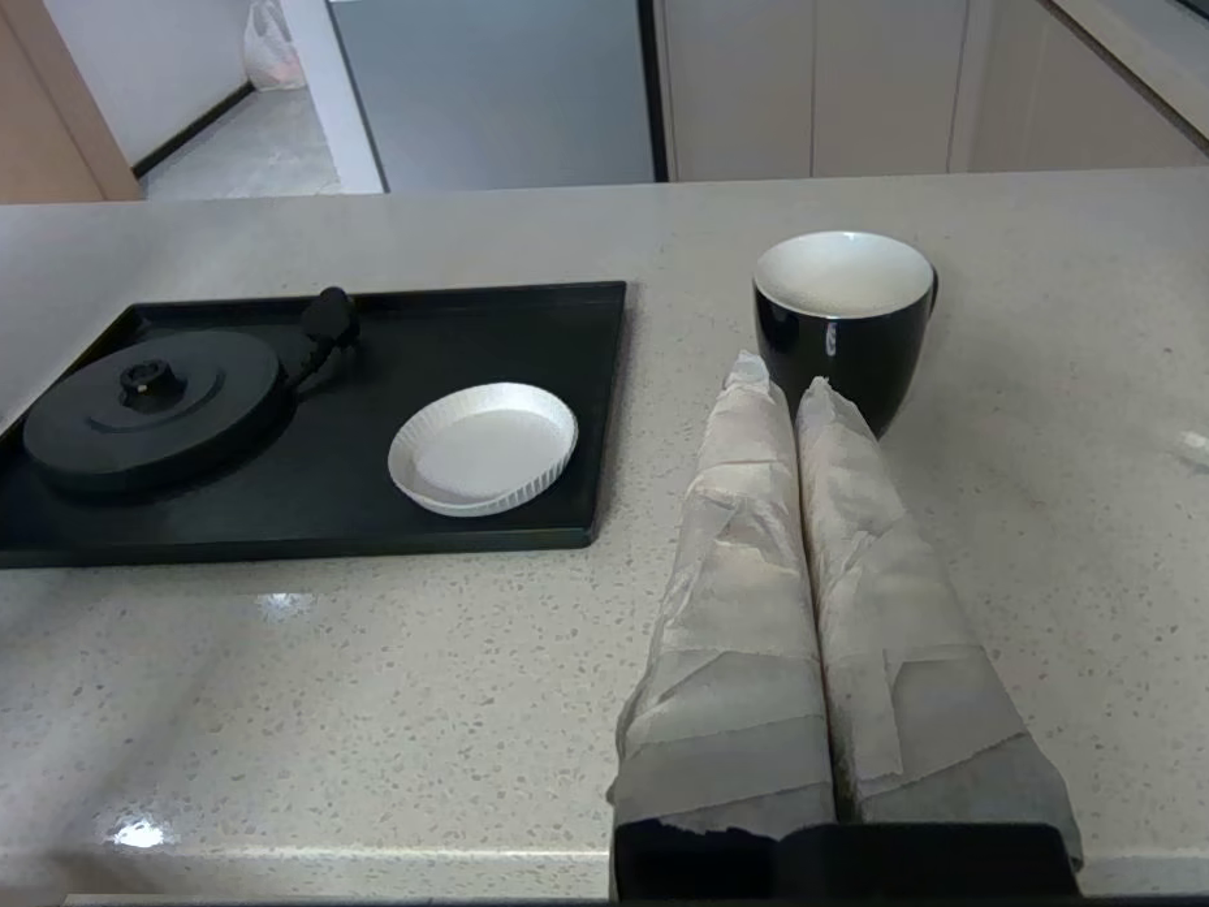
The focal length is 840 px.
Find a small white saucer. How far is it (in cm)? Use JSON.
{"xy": [482, 450], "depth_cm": 44.2}
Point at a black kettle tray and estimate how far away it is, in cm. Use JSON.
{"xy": [302, 502], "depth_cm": 42.4}
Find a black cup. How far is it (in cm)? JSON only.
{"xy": [846, 284], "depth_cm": 44.7}
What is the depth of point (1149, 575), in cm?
38.3
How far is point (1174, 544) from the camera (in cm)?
39.6
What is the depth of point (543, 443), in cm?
44.4
